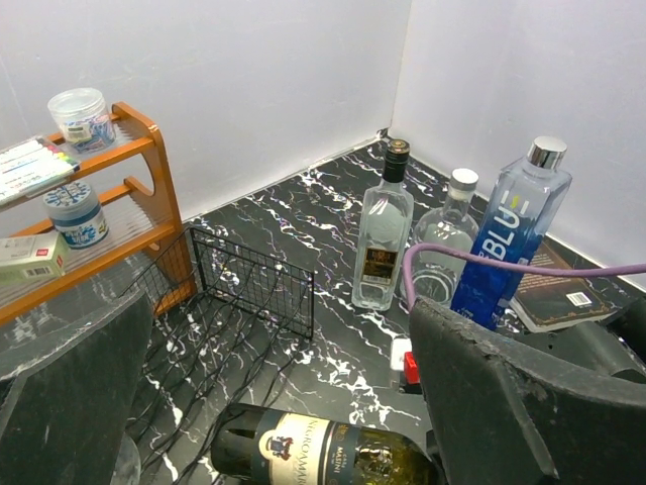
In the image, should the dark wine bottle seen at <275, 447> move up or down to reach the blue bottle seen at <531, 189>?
up

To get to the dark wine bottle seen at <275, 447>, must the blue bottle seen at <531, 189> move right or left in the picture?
left

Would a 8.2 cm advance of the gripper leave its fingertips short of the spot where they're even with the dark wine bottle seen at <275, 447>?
no

